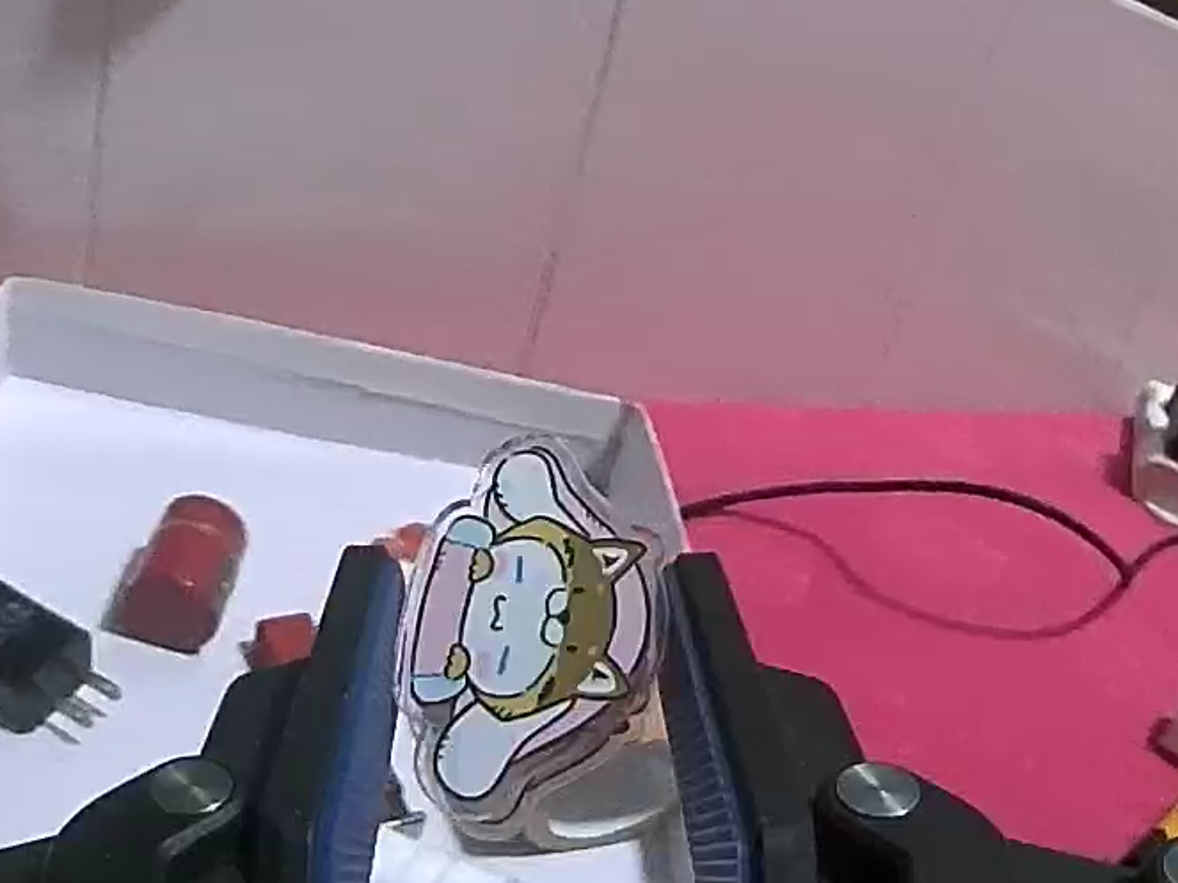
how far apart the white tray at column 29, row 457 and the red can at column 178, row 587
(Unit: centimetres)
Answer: 10.8 centimetres.
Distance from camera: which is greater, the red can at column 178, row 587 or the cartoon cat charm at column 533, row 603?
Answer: The red can.
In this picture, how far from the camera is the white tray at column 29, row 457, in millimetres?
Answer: 359 millimetres.
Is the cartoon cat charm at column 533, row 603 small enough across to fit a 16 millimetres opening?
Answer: No.
